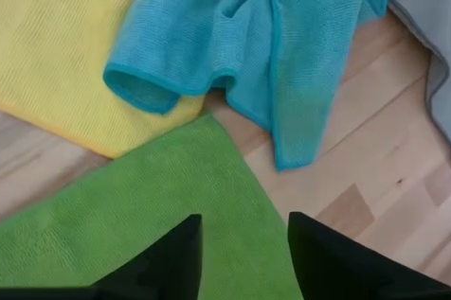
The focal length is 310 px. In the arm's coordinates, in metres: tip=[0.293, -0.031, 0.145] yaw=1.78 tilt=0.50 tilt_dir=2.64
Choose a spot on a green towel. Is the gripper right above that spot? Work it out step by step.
Green towel: at (60, 245)
Going straight down, the gripper lands at: (168, 201)
Error right in the image ≈ -0.080 m
Error up in the image ≈ -0.031 m
Image right, in the arm's axes = (cos(yaw), sin(yaw)) = (cos(1.78), sin(1.78)) = (-0.208, 0.978)
Image up, in the arm's axes = (-sin(yaw), cos(yaw)) = (-0.978, -0.208)
Move = error right × image right + error up × image up = -0.080 × (-0.208, 0.978) + (-0.031) × (-0.978, -0.208) = (0.047, -0.072) m
Goal = tip + move = (0.293, -0.031) + (0.047, -0.072) = (0.340, -0.103) m
Length of the move = √(0.047² + (-0.072)²) = 0.086 m
Lined up (within 0.02 m)? 0.086 ≥ 0.02, so no
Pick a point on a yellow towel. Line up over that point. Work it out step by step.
Yellow towel: at (16, 51)
Going straight down, the gripper lands at: (168, 201)
Error right in the image ≈ -0.110 m
Error up in the image ≈ 0.110 m
Image right, in the arm's axes = (cos(yaw), sin(yaw)) = (cos(1.78), sin(1.78)) = (-0.208, 0.978)
Image up, in the arm's axes = (-sin(yaw), cos(yaw)) = (-0.978, -0.208)
Move = error right × image right + error up × image up = -0.110 × (-0.208, 0.978) + 0.110 × (-0.978, -0.208) = (-0.085, -0.130) m
Goal = tip + move = (0.293, -0.031) + (-0.085, -0.130) = (0.208, -0.161) m
Length of the move = √((-0.085)² + (-0.130)²) = 0.155 m
Lined up to begin with (within 0.02 m)? 0.155 ≥ 0.02, so no
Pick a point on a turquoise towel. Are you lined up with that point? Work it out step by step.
Turquoise towel: at (262, 48)
Going straight down, the gripper lands at: (168, 201)
Error right in the image ≈ 0.072 m
Error up in the image ≈ 0.125 m
Image right, in the arm's axes = (cos(yaw), sin(yaw)) = (cos(1.78), sin(1.78)) = (-0.208, 0.978)
Image up, in the arm's axes = (-sin(yaw), cos(yaw)) = (-0.978, -0.208)
Move = error right × image right + error up × image up = 0.072 × (-0.208, 0.978) + 0.125 × (-0.978, -0.208) = (-0.137, 0.044) m
Goal = tip + move = (0.293, -0.031) + (-0.137, 0.044) = (0.156, 0.013) m
Length of the move = √((-0.137)² + 0.044²) = 0.144 m
Lined up (within 0.02 m)? 0.144 ≥ 0.02, so no
